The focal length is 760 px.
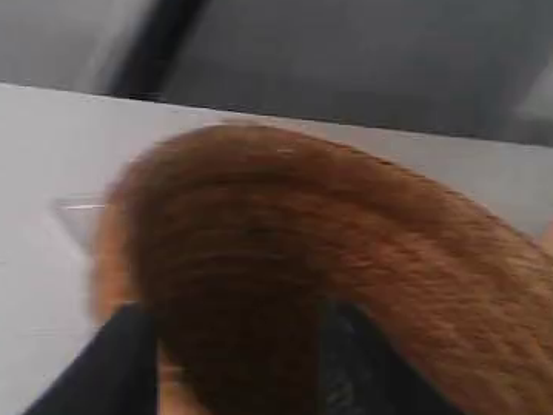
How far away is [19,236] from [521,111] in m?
1.649

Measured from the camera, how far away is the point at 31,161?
71.5 cm

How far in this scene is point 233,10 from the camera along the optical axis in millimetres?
1239

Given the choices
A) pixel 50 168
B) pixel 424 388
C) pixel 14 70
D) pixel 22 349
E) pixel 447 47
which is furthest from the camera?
pixel 447 47

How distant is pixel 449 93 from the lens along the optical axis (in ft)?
5.774

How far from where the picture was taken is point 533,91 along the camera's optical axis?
196.4 centimetres

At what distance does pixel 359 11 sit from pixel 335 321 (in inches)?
54.04

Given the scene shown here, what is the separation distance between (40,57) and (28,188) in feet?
1.479

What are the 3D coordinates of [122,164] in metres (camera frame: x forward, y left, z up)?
(0.811, 0.167, 0.047)

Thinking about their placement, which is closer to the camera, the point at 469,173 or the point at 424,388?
the point at 424,388

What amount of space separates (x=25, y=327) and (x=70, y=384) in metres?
0.449

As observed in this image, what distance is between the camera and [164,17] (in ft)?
3.814

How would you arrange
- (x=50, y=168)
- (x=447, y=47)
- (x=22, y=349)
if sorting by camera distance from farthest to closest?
(x=447, y=47) > (x=50, y=168) > (x=22, y=349)

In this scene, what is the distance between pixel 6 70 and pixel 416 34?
870 mm

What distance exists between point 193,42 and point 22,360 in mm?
835

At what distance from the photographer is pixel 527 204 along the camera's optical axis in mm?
1306

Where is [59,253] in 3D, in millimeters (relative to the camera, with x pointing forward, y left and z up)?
(605, 175, -37)

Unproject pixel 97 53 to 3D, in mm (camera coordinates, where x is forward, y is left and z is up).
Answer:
(1106, 267, 230)

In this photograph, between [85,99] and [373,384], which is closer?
[373,384]

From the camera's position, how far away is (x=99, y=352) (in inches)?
3.85

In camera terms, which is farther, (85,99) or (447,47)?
(447,47)

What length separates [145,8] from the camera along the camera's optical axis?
3.700 ft

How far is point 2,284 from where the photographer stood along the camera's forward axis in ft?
1.754
